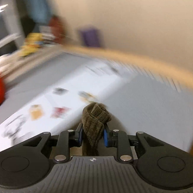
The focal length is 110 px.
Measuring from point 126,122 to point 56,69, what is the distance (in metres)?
0.698

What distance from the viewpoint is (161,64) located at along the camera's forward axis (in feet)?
1.519

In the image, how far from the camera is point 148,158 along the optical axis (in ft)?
0.174

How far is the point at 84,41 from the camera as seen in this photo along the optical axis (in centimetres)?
108.8

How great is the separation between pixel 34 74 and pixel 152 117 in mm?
995

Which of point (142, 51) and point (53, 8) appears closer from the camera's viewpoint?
point (142, 51)

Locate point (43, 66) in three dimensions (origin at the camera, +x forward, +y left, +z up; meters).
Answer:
(1.014, 0.533, 0.309)

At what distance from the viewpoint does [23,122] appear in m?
0.412

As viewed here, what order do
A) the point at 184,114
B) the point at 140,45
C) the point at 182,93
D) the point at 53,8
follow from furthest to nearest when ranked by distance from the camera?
the point at 53,8 → the point at 140,45 → the point at 182,93 → the point at 184,114

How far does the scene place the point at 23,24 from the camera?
129.4cm

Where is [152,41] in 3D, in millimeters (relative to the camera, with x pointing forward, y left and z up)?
(726, -441, 438)

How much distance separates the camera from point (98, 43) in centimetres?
112.5

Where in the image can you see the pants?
(96, 117)

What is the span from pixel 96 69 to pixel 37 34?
42.97 inches

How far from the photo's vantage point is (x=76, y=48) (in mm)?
1077

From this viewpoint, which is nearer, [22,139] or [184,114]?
[184,114]

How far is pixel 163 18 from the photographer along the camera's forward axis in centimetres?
53.5

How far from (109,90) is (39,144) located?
401mm
